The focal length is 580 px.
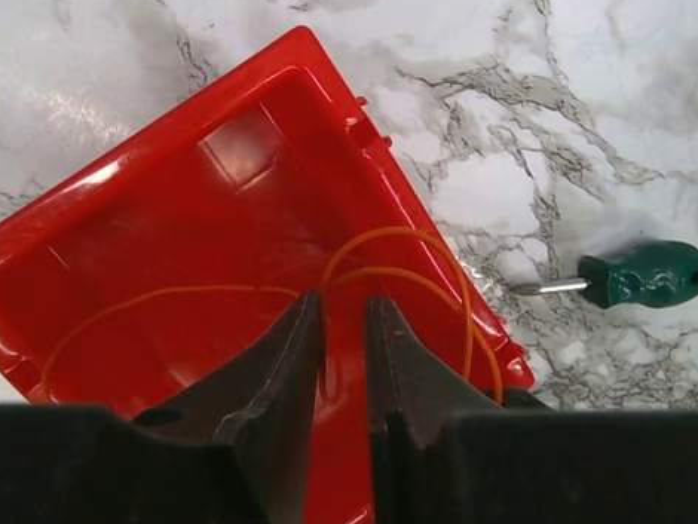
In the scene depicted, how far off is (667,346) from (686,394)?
0.035 metres

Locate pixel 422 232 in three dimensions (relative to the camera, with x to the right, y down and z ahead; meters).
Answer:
(0.023, -0.009, 0.180)

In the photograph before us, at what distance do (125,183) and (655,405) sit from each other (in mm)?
306

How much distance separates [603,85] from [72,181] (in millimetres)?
247

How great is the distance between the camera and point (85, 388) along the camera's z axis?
17.3 cm

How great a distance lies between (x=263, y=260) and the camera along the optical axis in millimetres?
245

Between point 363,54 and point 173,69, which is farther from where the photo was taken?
point 363,54

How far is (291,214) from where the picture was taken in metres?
0.245

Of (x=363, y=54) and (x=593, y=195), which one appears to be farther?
(x=593, y=195)

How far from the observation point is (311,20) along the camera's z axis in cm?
23.6

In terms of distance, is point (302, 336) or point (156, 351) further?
point (156, 351)

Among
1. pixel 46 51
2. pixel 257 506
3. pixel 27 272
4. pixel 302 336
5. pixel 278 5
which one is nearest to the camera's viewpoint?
pixel 257 506

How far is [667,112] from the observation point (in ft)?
0.969

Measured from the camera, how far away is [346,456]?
0.836 feet

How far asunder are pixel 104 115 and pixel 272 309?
0.331 feet

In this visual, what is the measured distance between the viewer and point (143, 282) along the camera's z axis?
232 mm

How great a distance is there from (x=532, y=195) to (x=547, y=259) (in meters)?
0.034

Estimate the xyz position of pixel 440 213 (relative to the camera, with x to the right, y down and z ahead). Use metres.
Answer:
(0.042, -0.023, 0.267)

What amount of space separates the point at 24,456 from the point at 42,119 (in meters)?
0.214

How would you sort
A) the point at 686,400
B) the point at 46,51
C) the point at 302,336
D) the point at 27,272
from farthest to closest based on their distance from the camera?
1. the point at 686,400
2. the point at 46,51
3. the point at 27,272
4. the point at 302,336

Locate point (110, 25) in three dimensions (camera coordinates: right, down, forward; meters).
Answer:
(-0.089, -0.088, 0.215)

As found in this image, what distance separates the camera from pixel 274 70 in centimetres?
15.9

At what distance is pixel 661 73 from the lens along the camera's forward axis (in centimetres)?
29.1
